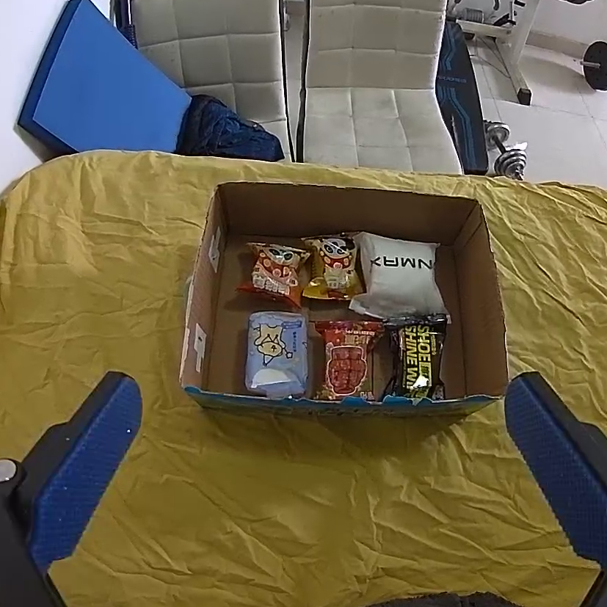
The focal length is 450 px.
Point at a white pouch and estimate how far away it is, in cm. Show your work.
Pixel: (402, 278)
Opposite edges: (397, 322), (402, 240)
Span in pixels = √((402 − 397)² + (322 − 240)²) = 82 px
Actual span ≈ 10.1 cm
Distance = focal length × actual span ÷ span in pixels = 450 × 10.1 ÷ 82 = 55.4 cm
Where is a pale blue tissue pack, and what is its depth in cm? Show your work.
Pixel: (275, 353)
Opposite edges: (246, 353), (307, 356)
Span in pixels = √((307 − 246)² + (356 − 353)²) = 61 px
Actual span ≈ 6.8 cm
Distance = focal length × actual span ÷ span in pixels = 450 × 6.8 ÷ 61 = 50.2 cm
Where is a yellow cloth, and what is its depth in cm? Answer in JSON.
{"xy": [318, 502], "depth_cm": 44.0}
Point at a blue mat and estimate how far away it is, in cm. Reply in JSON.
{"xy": [97, 84], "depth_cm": 73.5}
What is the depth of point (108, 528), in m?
0.388
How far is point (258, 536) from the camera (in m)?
0.414
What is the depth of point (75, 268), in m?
0.560
